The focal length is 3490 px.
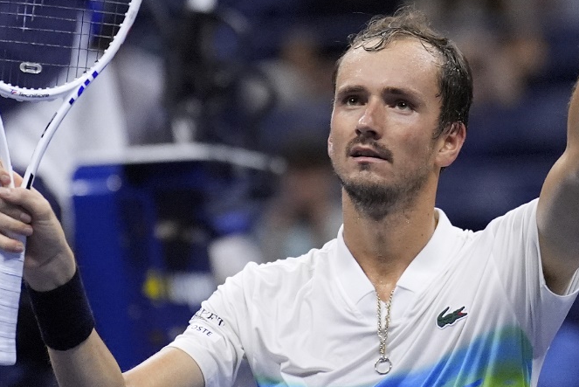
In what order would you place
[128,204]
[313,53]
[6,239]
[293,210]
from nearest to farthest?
[6,239], [128,204], [293,210], [313,53]

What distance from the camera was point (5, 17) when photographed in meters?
7.72

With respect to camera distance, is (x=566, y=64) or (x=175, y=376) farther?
(x=566, y=64)

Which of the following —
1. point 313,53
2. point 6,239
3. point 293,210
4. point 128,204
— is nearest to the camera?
point 6,239

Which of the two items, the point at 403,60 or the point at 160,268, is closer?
the point at 403,60

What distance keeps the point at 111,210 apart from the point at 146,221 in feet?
1.26

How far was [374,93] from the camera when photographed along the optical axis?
6211 mm

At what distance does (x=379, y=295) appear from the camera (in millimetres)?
6267

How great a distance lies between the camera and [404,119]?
621cm

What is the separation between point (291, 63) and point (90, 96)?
8.80 m

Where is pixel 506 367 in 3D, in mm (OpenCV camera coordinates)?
(380, 304, 6098)

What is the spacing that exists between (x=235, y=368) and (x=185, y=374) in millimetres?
198

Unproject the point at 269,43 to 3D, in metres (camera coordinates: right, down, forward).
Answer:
(-0.11, -0.84, 19.43)

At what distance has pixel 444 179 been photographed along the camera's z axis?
58.6ft

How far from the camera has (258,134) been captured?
11.1 meters

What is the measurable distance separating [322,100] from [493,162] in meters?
0.95

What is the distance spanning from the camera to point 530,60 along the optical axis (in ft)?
59.0

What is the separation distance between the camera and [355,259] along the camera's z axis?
636 cm

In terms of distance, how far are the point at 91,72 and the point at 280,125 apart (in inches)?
449

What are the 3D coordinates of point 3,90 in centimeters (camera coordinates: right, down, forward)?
(-54, -19, 656)

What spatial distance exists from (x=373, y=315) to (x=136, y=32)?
37.2 ft

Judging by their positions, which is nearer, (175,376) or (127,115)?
(175,376)

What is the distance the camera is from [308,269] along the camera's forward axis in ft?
21.3
